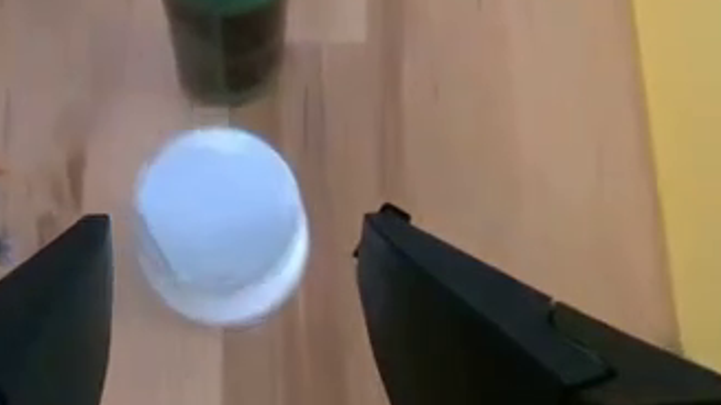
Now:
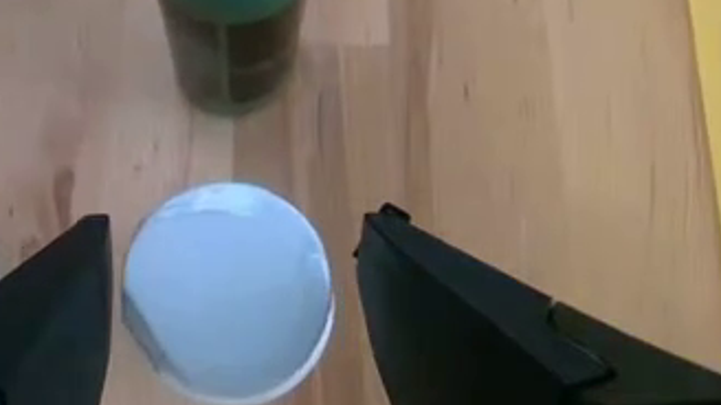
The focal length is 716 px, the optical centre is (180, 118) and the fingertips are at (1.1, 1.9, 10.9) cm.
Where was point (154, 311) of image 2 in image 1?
[163, 244]
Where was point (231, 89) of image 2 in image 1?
[226, 78]
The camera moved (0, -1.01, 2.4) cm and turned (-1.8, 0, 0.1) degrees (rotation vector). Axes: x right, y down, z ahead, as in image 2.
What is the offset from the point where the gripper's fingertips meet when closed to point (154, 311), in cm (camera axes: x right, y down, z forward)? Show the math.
Same point in image 1: (163, 244)
Lens distortion: small
Corrected for the turn = (163, 244) rotated by (1.8, 0, -0.1) degrees = (163, 221)
Shift in y = 221 - 311 = -90 px
Pixels from centre = 221 - 118 = 103 px
Depth = (focal length × move down - pixels from centre × move ahead) / shift = (716 × (-1.01) - 103 × 2.4) / (-90) = (-723.16 - 247.2) / (-90) = -970.36 / (-90) = 10.8 cm
Right of the camera = (x - centre x) × depth / focal length = (154 - 180) × 10.8 / 716 = -0.4 cm
Down from the camera = (y - centre y) × depth / focal length = (311 - 118) × 10.8 / 716 = 2.9 cm
From the fingertips = (right, down, depth) - fingertips = (-0.4, 2.9, 10.8) - (1.1, 1.9, 10.9) = (-1.5, 1.0, -0.1) cm
Would the fingertips close on that exact spot? yes
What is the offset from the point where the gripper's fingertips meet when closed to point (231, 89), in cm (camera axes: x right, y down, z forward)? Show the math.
Same point in image 1: (226, 78)
Lens distortion: small
Corrected for the turn = (226, 78) rotated by (1.8, 0, -0.1) degrees = (226, 55)
Shift in y = 55 - 89 = -34 px
Pixels from centre = 55 - 118 = -63 px
Depth = (focal length × move down - pixels from centre × move ahead) / shift = (716 × (-1.01) - (-63) × 2.4) / (-34) = (-723.16 - (-151.2)) / (-34) = -571.96 / (-34) = 16.8 cm
Right of the camera = (x - centre x) × depth / focal length = (231 - 180) × 16.8 / 716 = 1.2 cm
Down from the camera = (y - centre y) × depth / focal length = (89 - 118) × 16.8 / 716 = -0.7 cm
From the fingertips = (right, down, depth) - fingertips = (1.2, -0.7, 16.8) - (1.1, 1.9, 10.9) = (0.1, -2.6, 5.9) cm
Would the fingertips close on that exact spot? no
